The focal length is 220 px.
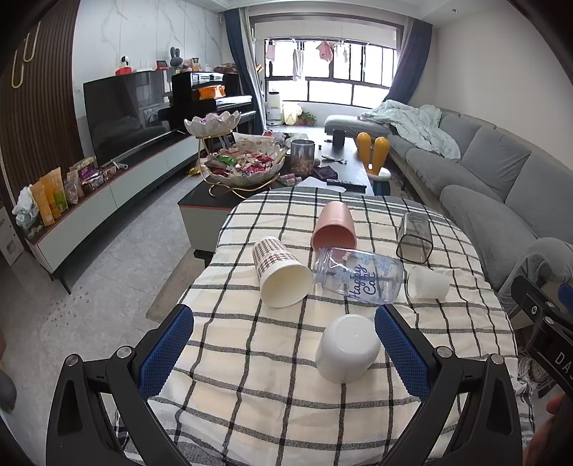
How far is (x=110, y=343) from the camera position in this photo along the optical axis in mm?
655

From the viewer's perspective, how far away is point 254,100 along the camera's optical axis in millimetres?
2813

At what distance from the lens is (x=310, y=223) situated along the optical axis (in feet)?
1.49

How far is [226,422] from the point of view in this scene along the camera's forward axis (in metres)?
0.17

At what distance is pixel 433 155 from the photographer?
1329 mm

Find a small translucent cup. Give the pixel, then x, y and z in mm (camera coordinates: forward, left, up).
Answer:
(427, 283), at (274, -214, -59)

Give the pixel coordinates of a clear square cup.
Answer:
(416, 237)

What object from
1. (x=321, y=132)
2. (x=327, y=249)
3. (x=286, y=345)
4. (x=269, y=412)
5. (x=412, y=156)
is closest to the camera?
(x=269, y=412)

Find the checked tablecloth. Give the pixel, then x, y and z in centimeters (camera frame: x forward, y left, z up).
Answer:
[250,358], at (23.8, 4.0, -13.9)

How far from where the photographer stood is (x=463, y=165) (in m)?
1.34

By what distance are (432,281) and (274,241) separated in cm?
25.4

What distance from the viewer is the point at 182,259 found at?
1.08m

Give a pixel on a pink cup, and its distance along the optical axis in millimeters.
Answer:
(335,225), 337 millimeters

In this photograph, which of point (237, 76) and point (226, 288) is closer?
point (226, 288)

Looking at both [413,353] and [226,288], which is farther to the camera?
[226,288]

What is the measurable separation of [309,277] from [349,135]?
2417 millimetres

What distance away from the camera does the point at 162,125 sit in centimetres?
183.2

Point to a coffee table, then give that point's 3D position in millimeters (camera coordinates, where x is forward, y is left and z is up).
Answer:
(352,167), at (986, -330, 365)

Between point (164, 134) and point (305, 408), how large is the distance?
2409 mm

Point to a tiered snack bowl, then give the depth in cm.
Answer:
(245, 163), 72.9 cm

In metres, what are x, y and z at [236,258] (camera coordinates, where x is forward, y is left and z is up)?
(0.374, 0.082, -0.026)

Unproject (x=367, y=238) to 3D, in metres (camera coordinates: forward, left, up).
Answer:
(0.419, -0.168, 0.009)

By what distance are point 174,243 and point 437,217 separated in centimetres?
127.0
